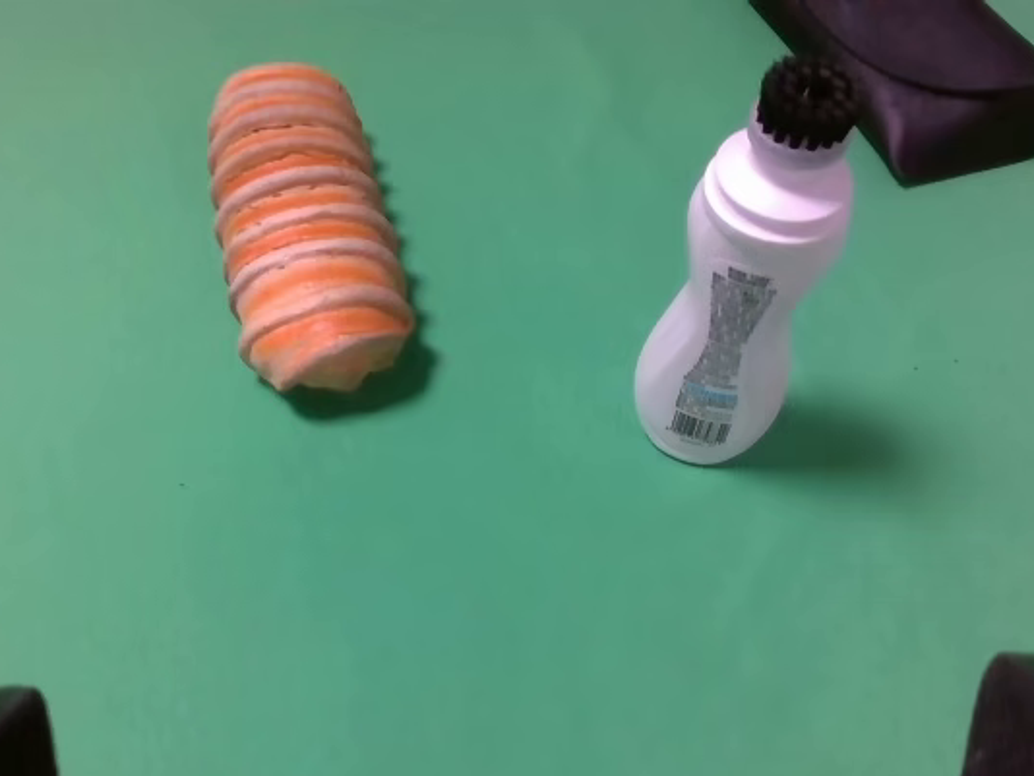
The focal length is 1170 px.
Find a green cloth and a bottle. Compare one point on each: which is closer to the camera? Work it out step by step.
Green cloth: pixel (444, 658), depth ~ 38.6 cm
Bottle: pixel (771, 202), depth ~ 31.0 cm
Compare the depths: 31.0 < 38.6
Answer: bottle
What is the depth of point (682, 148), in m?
0.516
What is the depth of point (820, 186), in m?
0.309
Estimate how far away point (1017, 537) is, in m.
0.414
